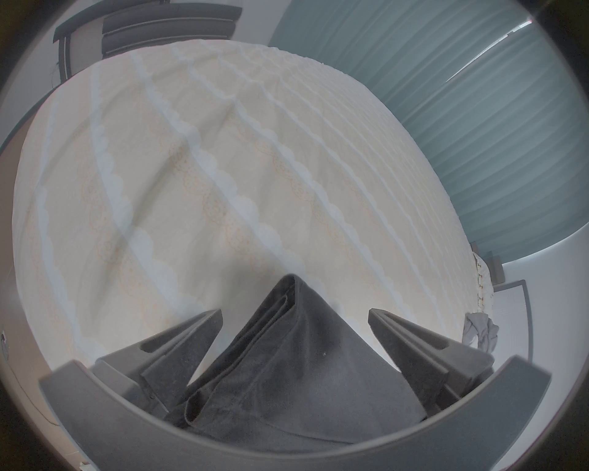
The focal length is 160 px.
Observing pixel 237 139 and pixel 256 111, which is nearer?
pixel 237 139

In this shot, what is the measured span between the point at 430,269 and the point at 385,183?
193 mm

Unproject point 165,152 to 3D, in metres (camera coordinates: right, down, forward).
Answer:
(-0.104, -0.068, 0.099)

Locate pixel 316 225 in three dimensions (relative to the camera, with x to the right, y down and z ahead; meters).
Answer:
(0.022, -0.010, 0.150)

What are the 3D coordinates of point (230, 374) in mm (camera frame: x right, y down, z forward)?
(-34, 75, 65)

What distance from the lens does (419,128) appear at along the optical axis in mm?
893

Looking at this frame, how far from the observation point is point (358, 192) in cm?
20.0

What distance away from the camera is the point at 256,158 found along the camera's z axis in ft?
0.46

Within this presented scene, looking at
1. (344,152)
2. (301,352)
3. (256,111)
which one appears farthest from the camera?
(344,152)

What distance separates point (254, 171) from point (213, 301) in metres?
0.11

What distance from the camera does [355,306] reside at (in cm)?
14.3

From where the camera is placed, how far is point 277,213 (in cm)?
13.4

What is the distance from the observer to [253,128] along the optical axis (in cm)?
15.2

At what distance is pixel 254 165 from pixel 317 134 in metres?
0.13

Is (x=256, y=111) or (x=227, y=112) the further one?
(x=256, y=111)

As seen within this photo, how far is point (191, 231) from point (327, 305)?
11.3 centimetres

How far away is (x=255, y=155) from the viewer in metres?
0.14

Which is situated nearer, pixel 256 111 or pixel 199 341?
pixel 199 341

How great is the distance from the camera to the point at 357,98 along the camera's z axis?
1.448 feet

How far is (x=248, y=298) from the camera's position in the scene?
0.10 m

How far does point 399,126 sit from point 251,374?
109.6cm

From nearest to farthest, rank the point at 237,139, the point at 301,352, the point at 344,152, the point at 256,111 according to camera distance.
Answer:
1. the point at 301,352
2. the point at 237,139
3. the point at 256,111
4. the point at 344,152
